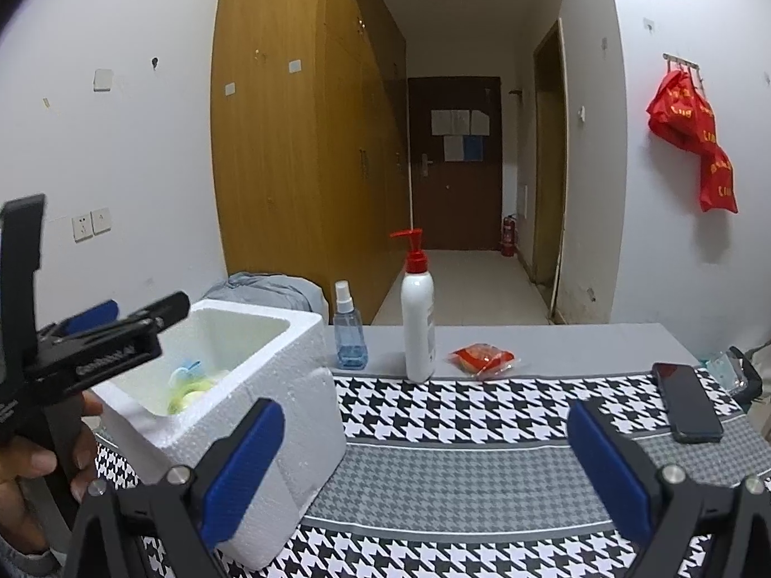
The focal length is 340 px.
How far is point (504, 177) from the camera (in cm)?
363.5
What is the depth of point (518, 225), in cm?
355.7
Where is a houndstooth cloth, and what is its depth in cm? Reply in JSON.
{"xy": [480, 426], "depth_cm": 37.5}
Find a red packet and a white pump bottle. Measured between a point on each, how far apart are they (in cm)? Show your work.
Red packet: at (483, 359), depth ~ 46.5 cm
White pump bottle: at (419, 323), depth ~ 42.5 cm
Gap in the image plane ~ 10.3 cm
Depth gap = 46.5 - 42.5 = 4.0 cm
Total distance = sqrt(gap in the image plane**2 + depth gap**2) = sqrt(10.3**2 + 4.0**2) = 11.0 cm
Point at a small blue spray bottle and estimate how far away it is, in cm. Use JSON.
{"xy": [349, 334], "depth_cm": 47.9}
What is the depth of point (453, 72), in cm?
321.1
